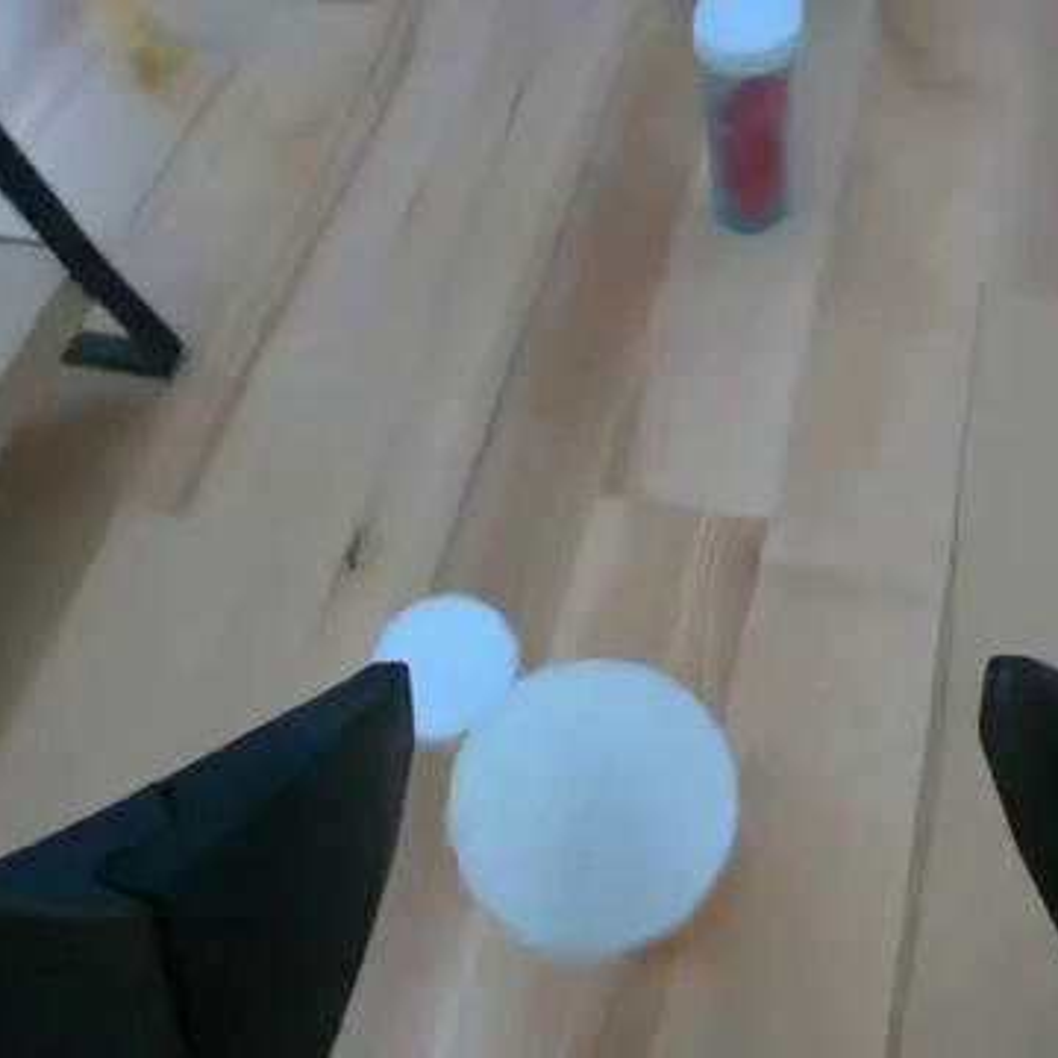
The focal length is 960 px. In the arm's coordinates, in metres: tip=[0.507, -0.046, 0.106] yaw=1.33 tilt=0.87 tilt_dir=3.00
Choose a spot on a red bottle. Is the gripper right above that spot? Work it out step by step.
Red bottle: pixel (747, 104)
Going straight down, the gripper lands at: (706, 792)
Offset right in the picture ≈ 0.019 m
Offset up in the picture ≈ 0.178 m
Picture right, in the arm's axes = (cos(yaw), sin(yaw)) = (cos(1.33), sin(1.33)) = (0.238, 0.971)
Picture up, in the arm's axes = (-sin(yaw), cos(yaw)) = (-0.971, 0.238)
Move = offset right × picture right + offset up × picture up = 0.019 × (0.238, 0.971) + 0.178 × (-0.971, 0.238) = (-0.168, 0.061) m
Goal = tip + move = (0.507, -0.046) + (-0.168, 0.061) = (0.339, 0.015) m
Length of the move = √((-0.168)² + 0.061²) = 0.179 m
Lined up (within 0.02 m)? 0.179 ≥ 0.02, so no
